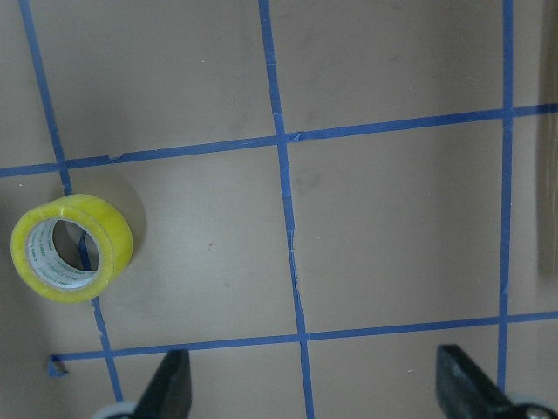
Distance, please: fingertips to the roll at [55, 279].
0.392 m
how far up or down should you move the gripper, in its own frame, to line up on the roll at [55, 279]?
down 0.046 m
